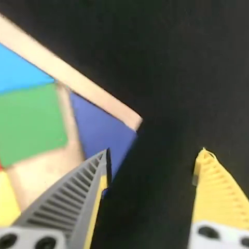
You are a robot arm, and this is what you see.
Input: Quick sanity check: the green square at (22, 121) more than 20 centimeters out from the camera? Return a boolean.
Output: False
Input: What's the as-the-crow-flies distance from the point at (136, 125) to the green square at (22, 121)?
Output: Just about 7.5 centimeters.
Input: Please determine how far apart the point at (170, 38) and the point at (104, 42) are.
Output: Best guess: 5.6 centimeters.
Input: The point at (136, 161) closer than the point at (104, 42)? Return a boolean.
Output: False
Input: Please give distance of the point at (136, 161) from the point at (98, 13).
Output: Just about 10.0 centimeters.
Input: Is the point at (75, 121) located more distant from the camera compared to the point at (205, 36)? Return a boolean.
Output: False
Input: The point at (205, 36) to the point at (75, 121), how far?
Output: Roughly 12.9 centimeters in a straight line.
Input: Please tell me whether the point at (98, 13) or the point at (170, 38) is farther from the camera.
Output: It's the point at (170, 38).
